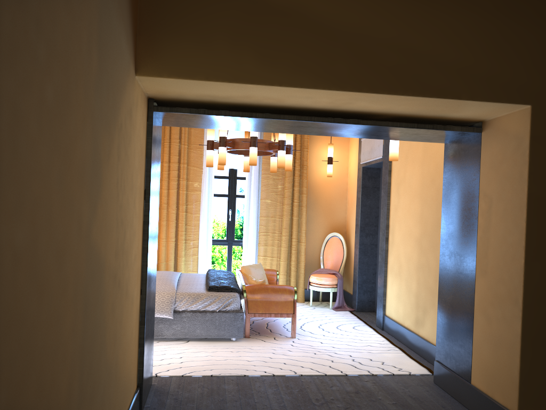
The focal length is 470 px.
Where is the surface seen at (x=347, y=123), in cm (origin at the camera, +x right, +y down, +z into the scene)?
(54, -67, 346)

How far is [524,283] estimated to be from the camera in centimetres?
306

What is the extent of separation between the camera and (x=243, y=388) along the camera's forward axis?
386 centimetres

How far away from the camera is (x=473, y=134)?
3.66 meters

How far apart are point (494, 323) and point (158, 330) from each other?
3295 mm

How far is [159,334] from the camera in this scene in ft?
16.6

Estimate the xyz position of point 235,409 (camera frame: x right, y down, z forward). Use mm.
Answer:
(-271, 1417, 3453)

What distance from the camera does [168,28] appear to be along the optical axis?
2745 millimetres

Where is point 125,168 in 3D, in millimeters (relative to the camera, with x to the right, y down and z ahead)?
(-787, -247, 2514)

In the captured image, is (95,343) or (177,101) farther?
(177,101)

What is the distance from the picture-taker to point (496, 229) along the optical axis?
11.1ft

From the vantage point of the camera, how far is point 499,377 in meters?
3.26

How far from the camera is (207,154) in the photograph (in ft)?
18.5

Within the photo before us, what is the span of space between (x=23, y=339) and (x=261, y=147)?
442cm

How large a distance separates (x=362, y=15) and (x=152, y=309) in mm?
2594

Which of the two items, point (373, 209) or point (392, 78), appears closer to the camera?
point (392, 78)

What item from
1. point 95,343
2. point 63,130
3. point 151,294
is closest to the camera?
point 63,130

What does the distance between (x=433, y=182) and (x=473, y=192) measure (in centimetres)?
116

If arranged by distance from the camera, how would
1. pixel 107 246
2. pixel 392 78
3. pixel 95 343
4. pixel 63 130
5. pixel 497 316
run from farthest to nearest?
pixel 497 316
pixel 392 78
pixel 107 246
pixel 95 343
pixel 63 130

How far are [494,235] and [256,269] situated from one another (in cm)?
373

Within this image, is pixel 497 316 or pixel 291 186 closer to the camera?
pixel 497 316

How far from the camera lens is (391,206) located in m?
5.95

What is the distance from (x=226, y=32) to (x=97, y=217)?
1.44m
